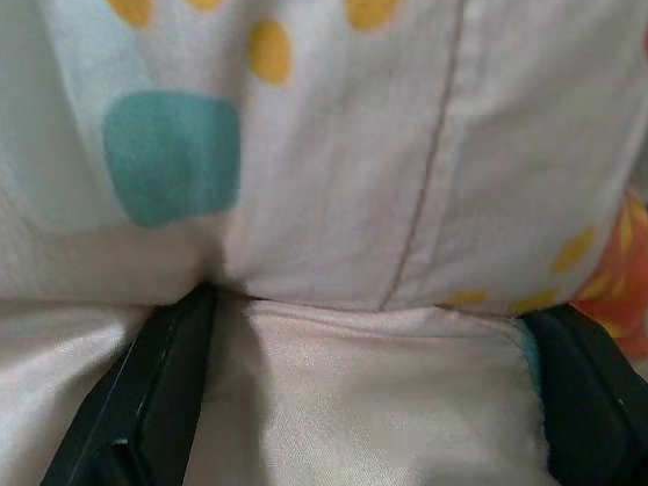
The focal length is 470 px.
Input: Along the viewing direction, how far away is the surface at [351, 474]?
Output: ~8.4cm.
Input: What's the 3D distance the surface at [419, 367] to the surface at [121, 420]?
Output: ~5.4cm.
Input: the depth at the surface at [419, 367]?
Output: ~9.2cm.
